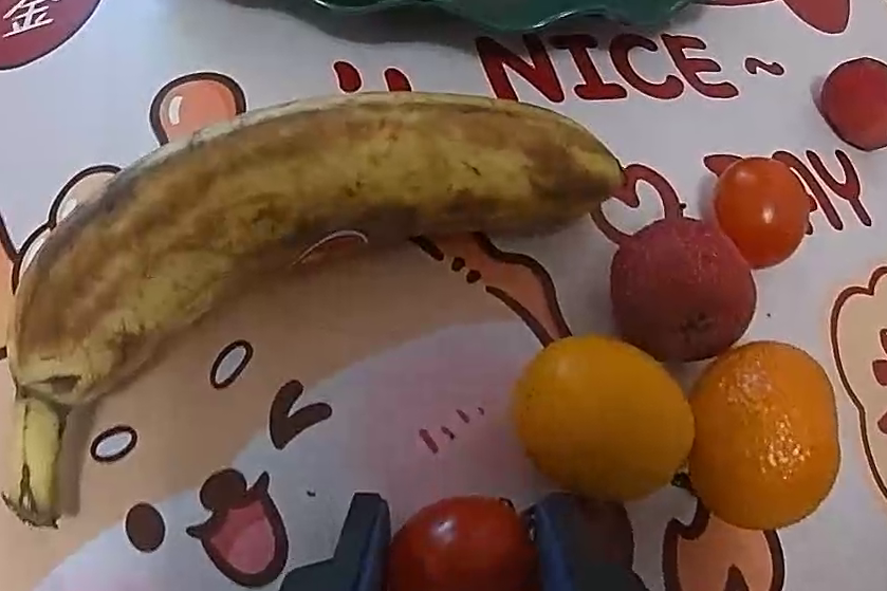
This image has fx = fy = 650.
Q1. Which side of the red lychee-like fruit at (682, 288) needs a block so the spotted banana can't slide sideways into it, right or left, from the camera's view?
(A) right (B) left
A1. B

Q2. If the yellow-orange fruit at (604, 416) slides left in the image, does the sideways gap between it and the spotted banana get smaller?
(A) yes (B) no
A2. A

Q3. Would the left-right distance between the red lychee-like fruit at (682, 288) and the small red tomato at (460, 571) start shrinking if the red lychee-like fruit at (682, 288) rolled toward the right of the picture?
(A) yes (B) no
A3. B

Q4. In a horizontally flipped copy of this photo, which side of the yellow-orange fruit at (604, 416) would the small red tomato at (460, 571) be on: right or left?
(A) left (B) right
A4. B

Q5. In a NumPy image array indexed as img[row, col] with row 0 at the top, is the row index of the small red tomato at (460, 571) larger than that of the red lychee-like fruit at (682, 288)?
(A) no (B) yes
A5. B

